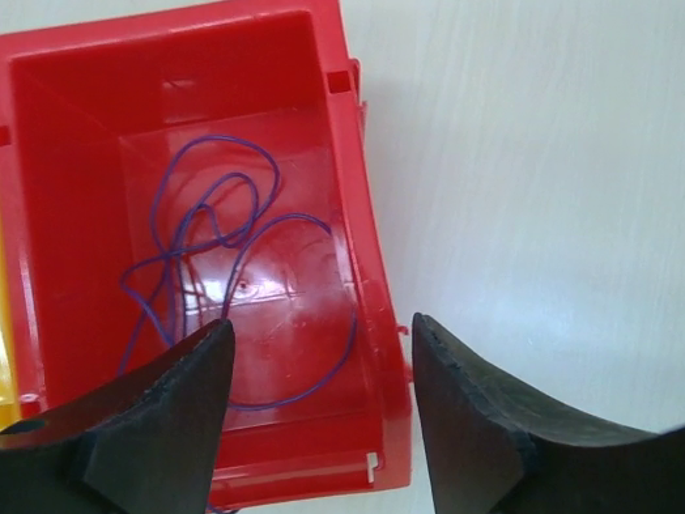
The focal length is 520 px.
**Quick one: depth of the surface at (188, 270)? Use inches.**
I'd estimate 9.4 inches.

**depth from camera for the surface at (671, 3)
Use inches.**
Roughly 9.7 inches.

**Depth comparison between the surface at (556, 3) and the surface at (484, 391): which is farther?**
The surface at (556, 3).

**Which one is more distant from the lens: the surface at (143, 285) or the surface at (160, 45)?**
The surface at (143, 285) is deeper.

